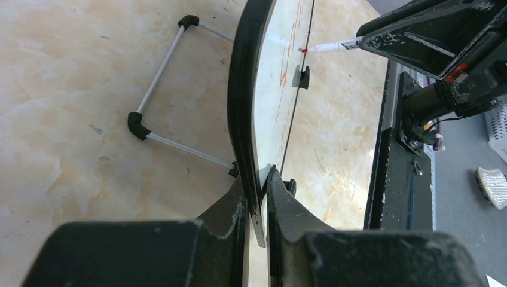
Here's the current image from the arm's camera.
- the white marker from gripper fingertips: 166 mm
